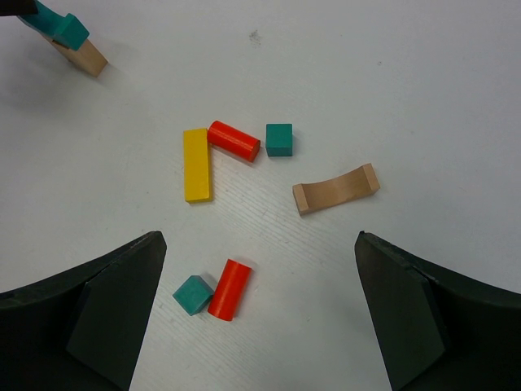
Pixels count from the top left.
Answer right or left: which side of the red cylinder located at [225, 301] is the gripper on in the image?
Right.
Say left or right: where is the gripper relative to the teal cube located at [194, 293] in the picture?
Right.
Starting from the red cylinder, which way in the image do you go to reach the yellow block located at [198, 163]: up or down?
Up.
